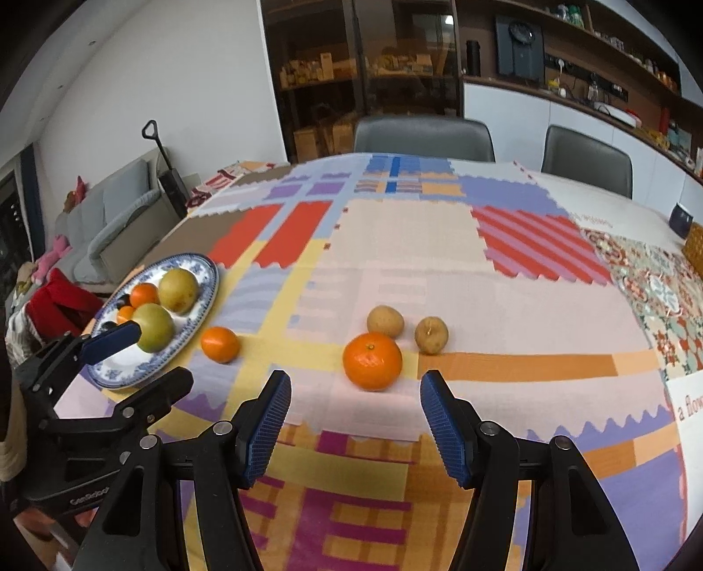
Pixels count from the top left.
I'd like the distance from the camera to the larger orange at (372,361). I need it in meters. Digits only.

0.165

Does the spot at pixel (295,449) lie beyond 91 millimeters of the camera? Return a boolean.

true

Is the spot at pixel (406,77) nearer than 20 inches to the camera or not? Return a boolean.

false

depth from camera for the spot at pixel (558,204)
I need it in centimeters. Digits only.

37.4

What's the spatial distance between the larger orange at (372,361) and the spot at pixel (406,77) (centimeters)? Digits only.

126.8

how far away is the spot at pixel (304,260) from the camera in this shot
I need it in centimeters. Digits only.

30.3

